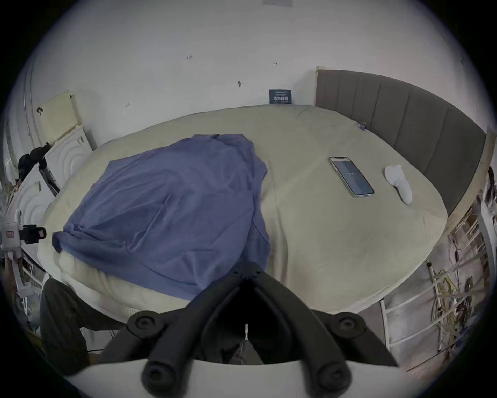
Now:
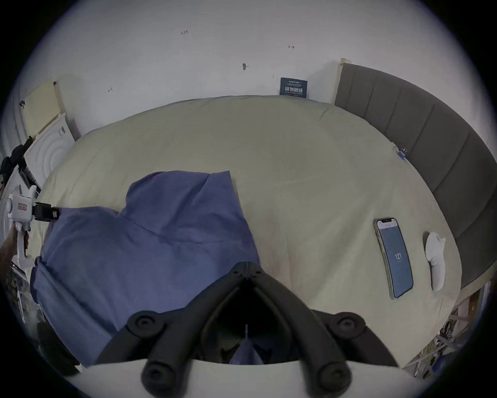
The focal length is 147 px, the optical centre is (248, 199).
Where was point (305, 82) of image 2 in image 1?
[289, 91]
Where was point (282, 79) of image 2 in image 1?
[270, 91]
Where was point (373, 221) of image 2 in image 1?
[328, 158]
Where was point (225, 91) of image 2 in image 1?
[225, 105]
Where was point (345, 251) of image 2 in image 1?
[306, 168]
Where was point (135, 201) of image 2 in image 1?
[180, 156]
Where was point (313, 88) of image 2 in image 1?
[296, 95]
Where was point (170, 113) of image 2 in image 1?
[185, 122]
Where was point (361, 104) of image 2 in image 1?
[333, 100]
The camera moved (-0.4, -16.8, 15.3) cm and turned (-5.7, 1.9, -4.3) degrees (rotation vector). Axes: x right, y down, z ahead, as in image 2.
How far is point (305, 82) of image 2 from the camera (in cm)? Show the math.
In image 1: (289, 91)
Lens distortion: too large to triangulate
Depth ~ 69.3 cm
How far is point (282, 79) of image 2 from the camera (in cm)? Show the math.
In image 1: (270, 91)
Lens distortion: too large to triangulate
Depth ~ 69.0 cm
